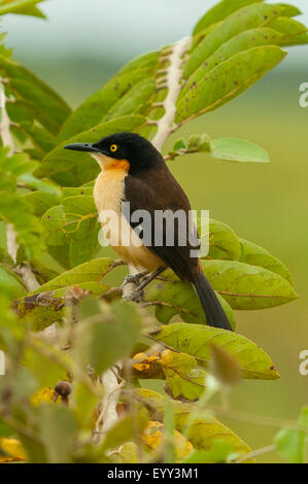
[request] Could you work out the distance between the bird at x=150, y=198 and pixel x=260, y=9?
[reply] roughly 20.6cm
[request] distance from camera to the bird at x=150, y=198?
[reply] The depth is 109.6cm.
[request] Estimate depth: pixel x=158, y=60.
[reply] Roughly 109.2cm.
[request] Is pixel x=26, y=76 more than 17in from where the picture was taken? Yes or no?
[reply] Yes.
